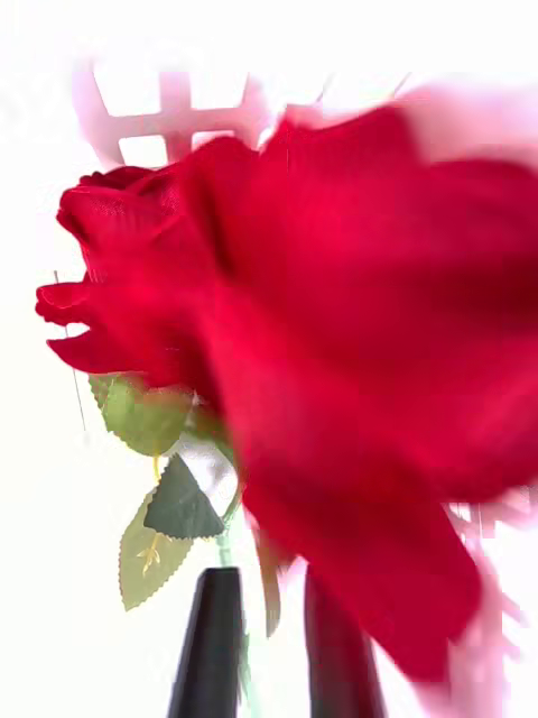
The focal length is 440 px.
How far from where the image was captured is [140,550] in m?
0.194

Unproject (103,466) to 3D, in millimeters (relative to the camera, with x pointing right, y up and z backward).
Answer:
(-69, -46, -190)

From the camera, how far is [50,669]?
194 millimetres

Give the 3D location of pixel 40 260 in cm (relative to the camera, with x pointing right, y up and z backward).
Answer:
(-8.9, 4.0, -17.6)

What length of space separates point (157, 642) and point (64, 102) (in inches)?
8.59

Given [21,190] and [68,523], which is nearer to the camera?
[21,190]

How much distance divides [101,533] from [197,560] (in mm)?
45

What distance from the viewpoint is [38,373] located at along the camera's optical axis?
0.182 m

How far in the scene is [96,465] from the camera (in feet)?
0.621

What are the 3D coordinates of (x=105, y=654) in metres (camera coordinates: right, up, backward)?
(-0.072, -0.134, -0.198)

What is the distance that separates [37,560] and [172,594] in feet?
0.199

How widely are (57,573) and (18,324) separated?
0.358 ft

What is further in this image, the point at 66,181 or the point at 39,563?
the point at 39,563

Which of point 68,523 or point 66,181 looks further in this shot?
point 68,523

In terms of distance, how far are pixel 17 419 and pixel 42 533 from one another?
51 millimetres

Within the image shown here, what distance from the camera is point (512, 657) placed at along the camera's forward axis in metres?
0.226

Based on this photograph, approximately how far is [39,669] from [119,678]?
0.035m

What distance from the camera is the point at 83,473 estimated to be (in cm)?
18.9

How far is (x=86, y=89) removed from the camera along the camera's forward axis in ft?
0.394

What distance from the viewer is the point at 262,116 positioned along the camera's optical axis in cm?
13.2

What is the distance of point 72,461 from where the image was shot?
0.188 metres
